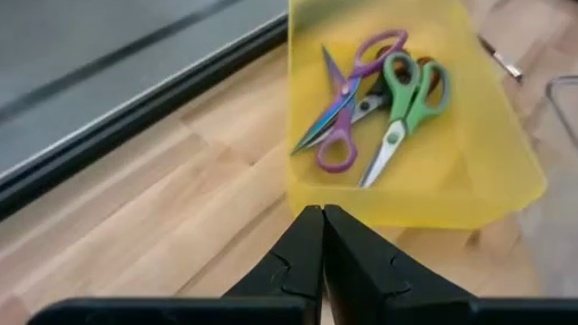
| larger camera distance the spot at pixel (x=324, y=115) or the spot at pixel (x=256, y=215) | the spot at pixel (x=324, y=115) |
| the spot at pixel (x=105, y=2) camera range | 1733 millimetres |
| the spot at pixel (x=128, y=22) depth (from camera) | 1668 millimetres |
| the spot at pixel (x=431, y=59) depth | 410 millimetres |
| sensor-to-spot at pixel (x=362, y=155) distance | 345 millimetres |
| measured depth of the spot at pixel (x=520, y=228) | 312 millimetres |
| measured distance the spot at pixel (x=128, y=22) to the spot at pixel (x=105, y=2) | 196 millimetres |
